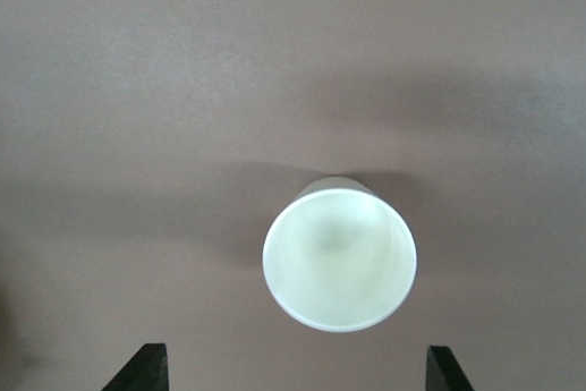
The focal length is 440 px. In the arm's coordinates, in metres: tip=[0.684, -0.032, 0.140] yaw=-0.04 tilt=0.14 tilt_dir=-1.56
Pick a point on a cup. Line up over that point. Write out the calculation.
Cup: at (339, 249)
Spot straight below the gripper: (307, 246)
Offset right in the picture ≈ 0.021 m
Offset up in the picture ≈ -0.003 m
Picture right, in the arm's axes = (cos(yaw), sin(yaw)) = (cos(-0.04), sin(-0.04)) = (0.999, -0.040)
Picture up, in the arm's axes = (-sin(yaw), cos(yaw)) = (0.040, 0.999)
Move = offset right × picture right + offset up × picture up = 0.021 × (0.999, -0.040) + (-0.003) × (0.040, 0.999) = (0.021, -0.004) m
Goal = tip + move = (0.684, -0.032) + (0.021, -0.004) = (0.705, -0.036) m
Distance to move = √(0.021² + (-0.004)²) = 0.021 m
Lined up to begin with (within 0.02 m)? 0.021 ≥ 0.02, so no
